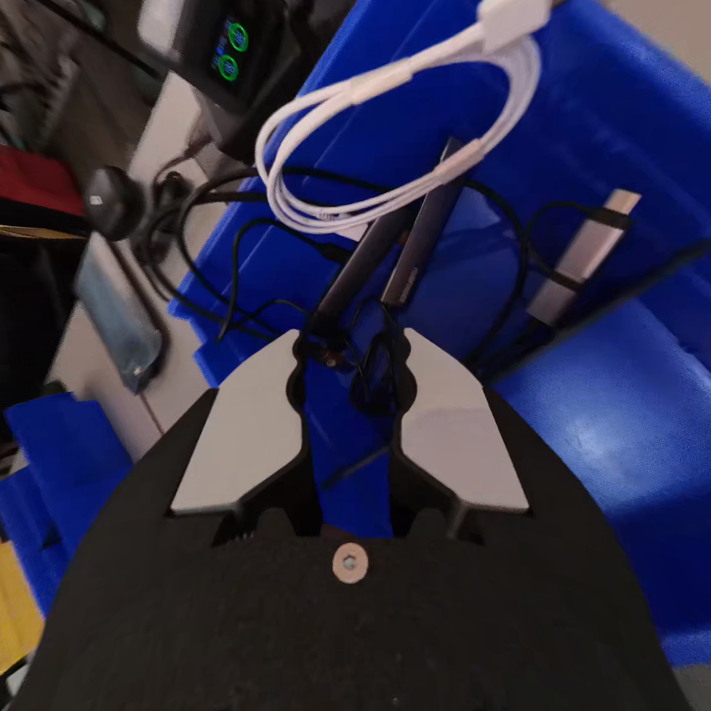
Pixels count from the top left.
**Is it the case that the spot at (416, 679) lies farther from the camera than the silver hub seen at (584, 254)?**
No

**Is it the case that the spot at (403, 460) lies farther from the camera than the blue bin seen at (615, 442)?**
No

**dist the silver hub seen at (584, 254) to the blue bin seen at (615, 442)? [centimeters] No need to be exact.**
12 centimeters

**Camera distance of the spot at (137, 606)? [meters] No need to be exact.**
0.04 meters

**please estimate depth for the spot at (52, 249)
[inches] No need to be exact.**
26 inches

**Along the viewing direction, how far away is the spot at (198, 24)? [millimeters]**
181 millimeters

